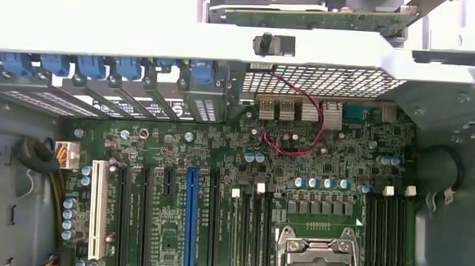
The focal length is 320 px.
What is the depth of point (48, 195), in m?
0.282
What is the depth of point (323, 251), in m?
0.291
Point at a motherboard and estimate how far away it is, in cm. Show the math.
Pixel: (176, 206)
Endpoints: (63, 232), (411, 215)
Span in pixels = √((411 - 63)² + (232 - 215)²) = 348 px
True span ≈ 31.9 cm
Depth = focal length × true span / span in pixels = 320 × 31.9 / 348 = 29.3 cm
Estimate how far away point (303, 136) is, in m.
0.302
